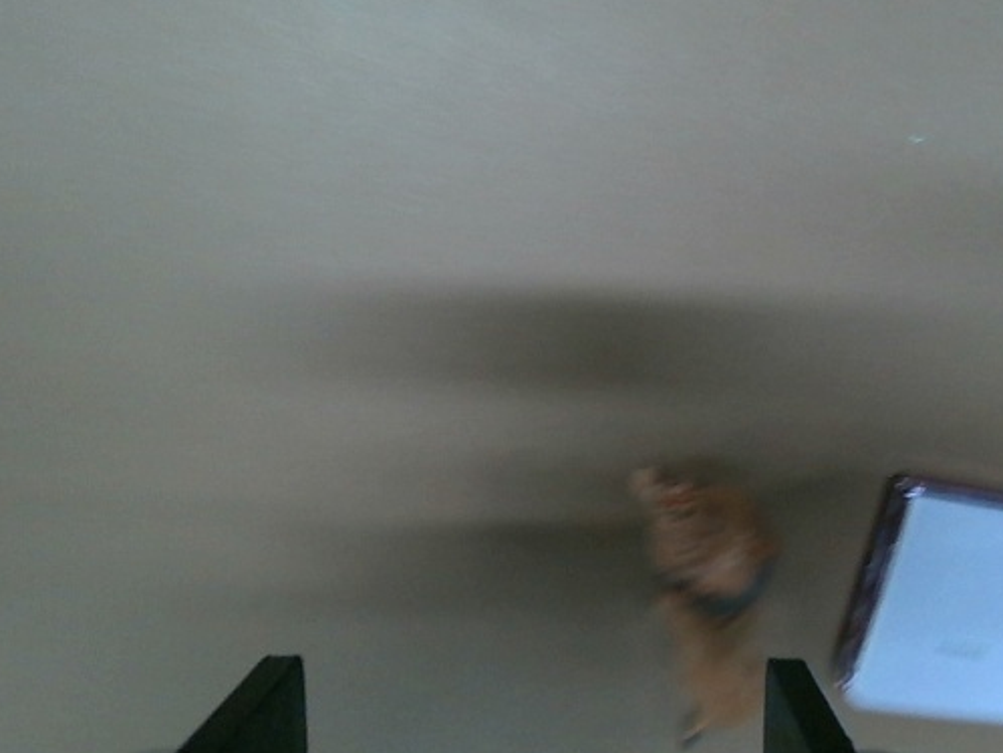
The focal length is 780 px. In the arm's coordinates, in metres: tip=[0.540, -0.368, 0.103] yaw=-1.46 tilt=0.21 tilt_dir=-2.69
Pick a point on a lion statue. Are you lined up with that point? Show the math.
Lion statue: pixel (705, 576)
Where the gripper would land: (532, 475)
Offset right in the picture: about 0.046 m
Offset up in the picture: about -0.006 m
Picture right, in the arm's axes = (cos(yaw), sin(yaw)) = (cos(-1.46), sin(-1.46)) = (0.111, -0.994)
Picture up, in the arm's axes = (-sin(yaw), cos(yaw)) = (0.994, 0.111)
Move = offset right * picture right + offset up * picture up = 0.046 * (0.111, -0.994) + (-0.006) * (0.994, 0.111) = (-0.001, -0.046) m
New position = tip + move = (0.540, -0.368) + (-0.001, -0.046) = (0.539, -0.414) m
Distance to move = sqrt((-0.001)^2 + (-0.046)^2) = 0.046 m
Lined up (within 0.02 m)? 0.046 >= 0.02, so no
